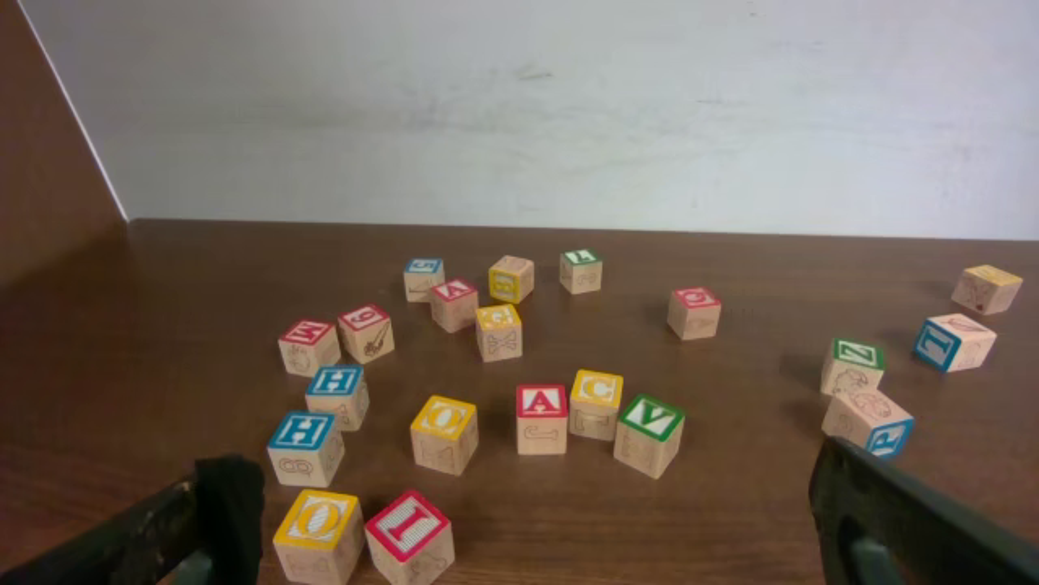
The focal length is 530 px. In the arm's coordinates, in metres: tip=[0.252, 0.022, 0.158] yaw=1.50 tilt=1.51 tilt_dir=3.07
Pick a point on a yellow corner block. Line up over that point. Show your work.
Yellow corner block: at (315, 520)
Spot straight below the gripper: below the picture
Error right in the picture: about -0.097 m
Error up in the picture: about 0.097 m
Picture right, in the arm's axes = (cos(yaw), sin(yaw)) = (cos(1.50), sin(1.50)) = (0.071, 0.997)
Picture up, in the arm's axes = (-sin(yaw), cos(yaw)) = (-0.997, 0.071)
Move = error right * picture right + error up * picture up = -0.097 * (0.071, 0.997) + 0.097 * (-0.997, 0.071) = (-0.104, -0.090) m
Target = tip + move = (0.252, 0.022) + (-0.104, -0.090) = (0.148, -0.068) m
Distance to move = sqrt((-0.104)^2 + (-0.090)^2) = 0.138 m
Lined up to begin with (within 0.02 m)? 0.138 >= 0.02, so no
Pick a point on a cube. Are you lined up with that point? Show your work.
Cube: at (953, 340)
Spot straight below the gripper: below the picture
Error right in the picture: about 0.313 m
Error up in the picture: about 0.247 m
Picture right, in the arm's axes = (cos(yaw), sin(yaw)) = (cos(1.50), sin(1.50)) = (0.071, 0.997)
Picture up, in the arm's axes = (-sin(yaw), cos(yaw)) = (-0.997, 0.071)
Move = error right * picture right + error up * picture up = 0.313 * (0.071, 0.997) + 0.247 * (-0.997, 0.071) = (-0.224, 0.330) m
Target = tip + move = (0.252, 0.022) + (-0.224, 0.330) = (0.028, 0.352) m
Distance to move = sqrt((-0.224)^2 + 0.330^2) = 0.399 m
Lined up (within 0.02 m)? 0.399 >= 0.02, so no
